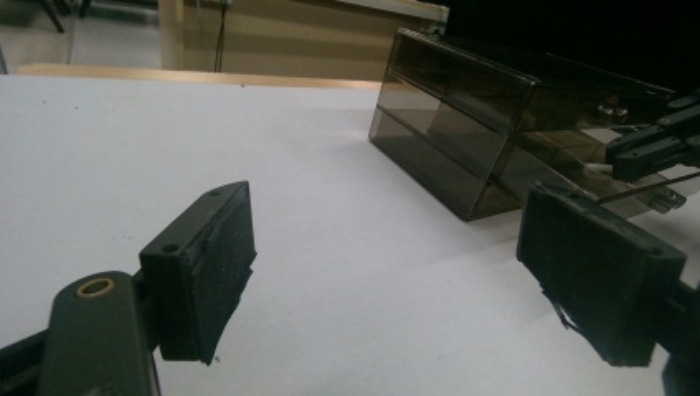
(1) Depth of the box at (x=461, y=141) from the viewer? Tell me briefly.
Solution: Its depth is about 26.2 cm.
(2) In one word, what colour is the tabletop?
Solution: white
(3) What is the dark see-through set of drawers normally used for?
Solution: storing small items
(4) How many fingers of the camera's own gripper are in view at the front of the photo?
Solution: two fingers
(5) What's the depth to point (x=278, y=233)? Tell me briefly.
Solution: About 21.1 cm from the camera.
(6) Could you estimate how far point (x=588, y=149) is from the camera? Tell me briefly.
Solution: It's about 29.7 cm away.
